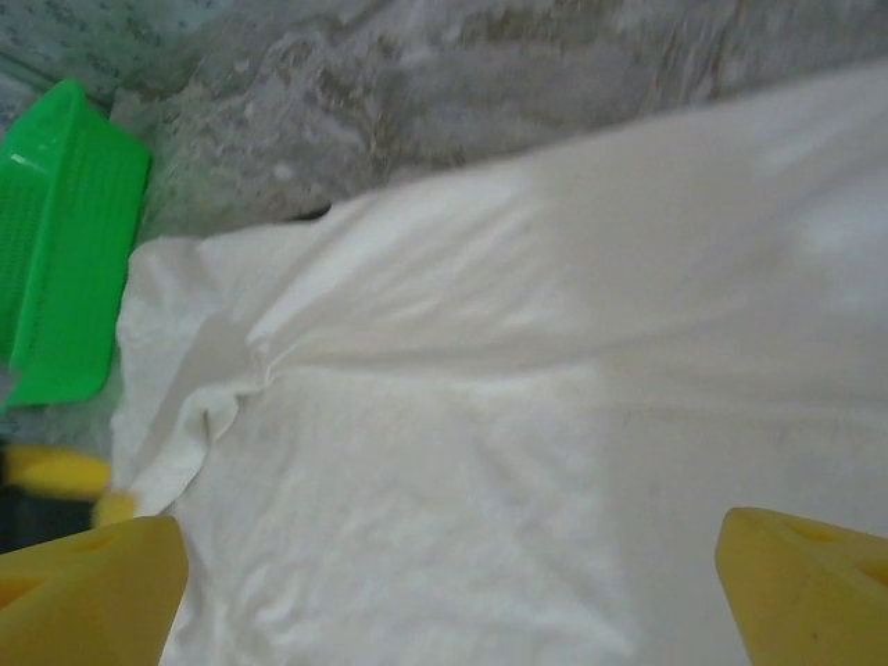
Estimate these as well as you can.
Determine whether the gripper is lined up with the off-white shirt at pixel [555, 416] to a tolerance of 2 inches. Yes or no?
Answer:
No.
How far forward is the off-white shirt at pixel [555, 416], measured from the fingertips along where the gripper points? [inches]
Answer:
6.4 inches.
